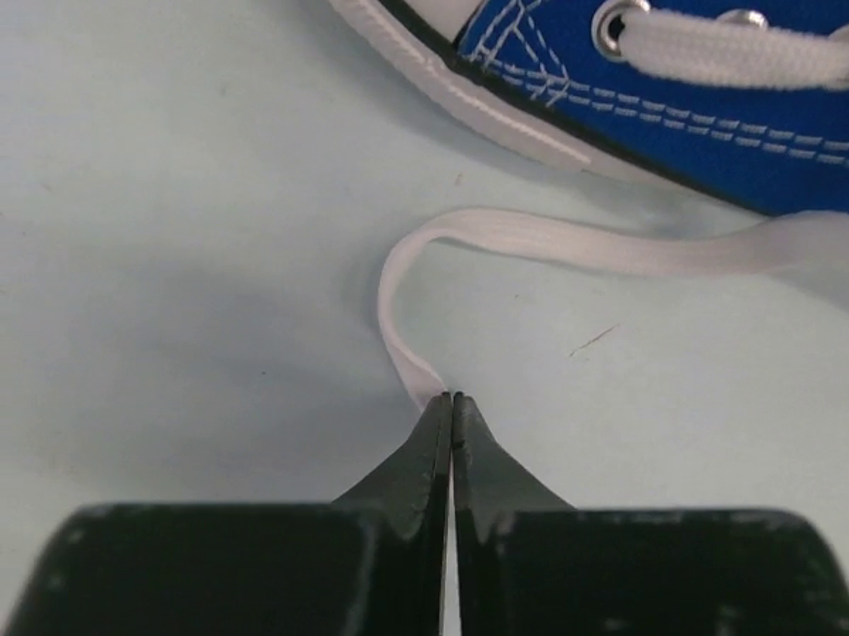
Straight-line distance, gripper fingertips to the shoe in centimetres? Digits only. Answer: 9.7
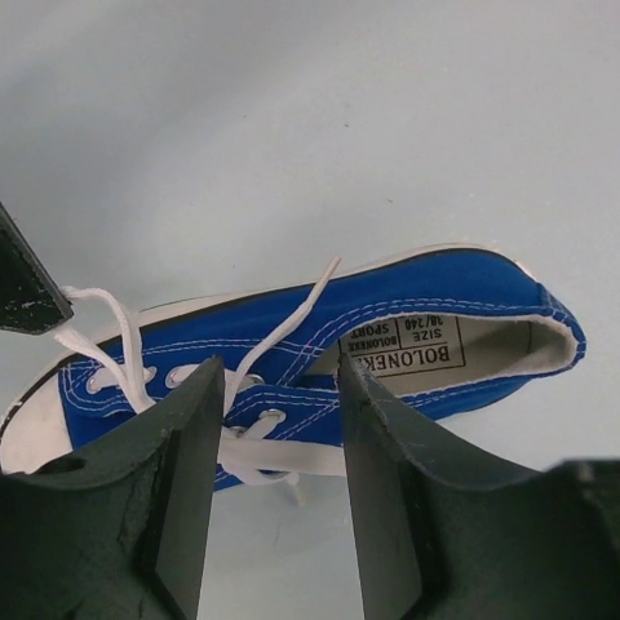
Straight-line distance, gripper fingertips to the shoe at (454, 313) in centimetres? Digits only. Answer: 5.6
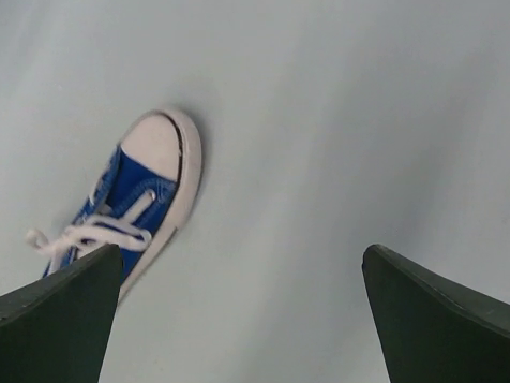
Straight-line distance, gripper fingertips to the shoe at (138, 204) in centimetres? Digits only. Answer: 22.7
